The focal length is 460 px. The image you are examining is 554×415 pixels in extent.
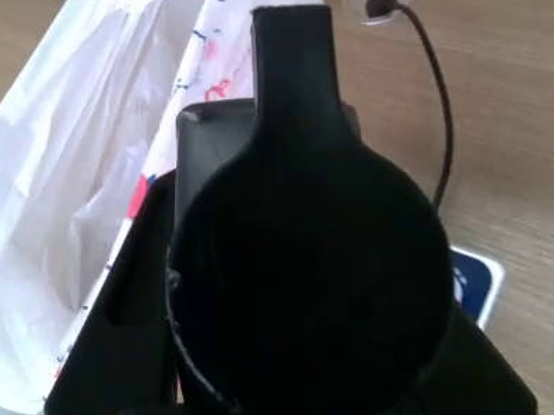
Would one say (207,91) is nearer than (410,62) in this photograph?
Yes

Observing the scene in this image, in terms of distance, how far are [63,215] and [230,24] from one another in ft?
0.708

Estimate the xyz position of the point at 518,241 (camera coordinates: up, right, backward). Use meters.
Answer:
(-0.021, 0.150, -0.312)

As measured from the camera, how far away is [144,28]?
1.245ft

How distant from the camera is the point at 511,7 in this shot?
36.5 centimetres

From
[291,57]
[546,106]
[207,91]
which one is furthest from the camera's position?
[546,106]

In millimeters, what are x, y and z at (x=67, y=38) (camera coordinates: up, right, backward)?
(133, -163, -339)

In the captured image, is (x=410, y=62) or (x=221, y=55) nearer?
(x=221, y=55)

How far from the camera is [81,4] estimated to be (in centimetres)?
33.7

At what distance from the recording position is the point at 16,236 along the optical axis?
1.138 ft

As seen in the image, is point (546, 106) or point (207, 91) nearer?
point (207, 91)

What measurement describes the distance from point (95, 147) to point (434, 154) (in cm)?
26.9

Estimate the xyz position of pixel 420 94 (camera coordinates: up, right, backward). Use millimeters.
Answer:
(85, 105, -361)

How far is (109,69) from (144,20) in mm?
51

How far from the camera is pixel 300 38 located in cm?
7.4

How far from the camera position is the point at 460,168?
33.6 centimetres

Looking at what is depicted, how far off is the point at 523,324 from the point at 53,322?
32.8 centimetres

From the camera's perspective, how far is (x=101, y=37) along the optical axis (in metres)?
0.357

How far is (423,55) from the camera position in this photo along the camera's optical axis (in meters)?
0.370

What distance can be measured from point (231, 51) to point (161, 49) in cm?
12.6

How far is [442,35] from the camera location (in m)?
0.372

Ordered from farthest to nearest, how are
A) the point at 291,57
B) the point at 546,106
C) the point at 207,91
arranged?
the point at 546,106, the point at 207,91, the point at 291,57

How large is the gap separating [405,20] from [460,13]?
0.040 m
